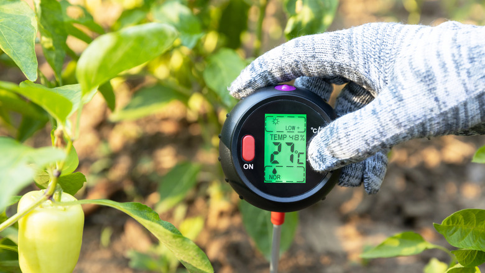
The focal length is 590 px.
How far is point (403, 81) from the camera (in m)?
0.307
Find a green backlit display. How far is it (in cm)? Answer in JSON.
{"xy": [285, 148], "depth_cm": 34.9}
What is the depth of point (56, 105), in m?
0.263
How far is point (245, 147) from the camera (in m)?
0.345
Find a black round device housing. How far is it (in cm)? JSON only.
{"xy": [276, 148], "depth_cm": 34.9}
